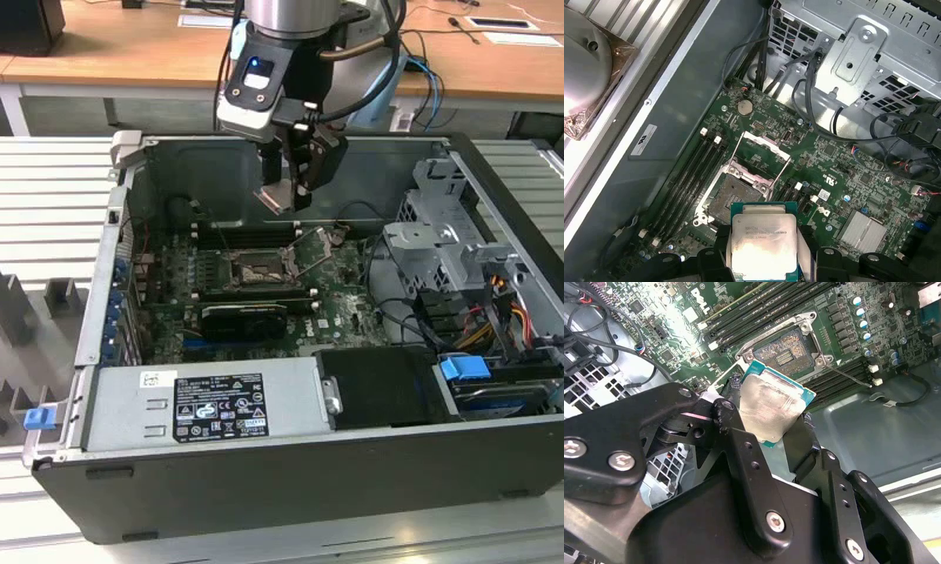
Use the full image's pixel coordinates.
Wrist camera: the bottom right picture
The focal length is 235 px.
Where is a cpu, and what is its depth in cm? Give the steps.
Position in the image: (770, 406)
Endpoints: (740, 390), (794, 421)
Apparent size = √((794 - 740)² + (421 - 390)²) = 62 px
Real size ≈ 3.9 cm
Distance from the camera = focal length × real size / apparent size = 235 × 3.9 / 62 = 14.8 cm
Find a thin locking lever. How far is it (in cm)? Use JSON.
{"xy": [848, 376], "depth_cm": 29.1}
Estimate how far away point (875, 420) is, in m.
0.27
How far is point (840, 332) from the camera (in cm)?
25.9
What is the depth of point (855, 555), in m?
0.07
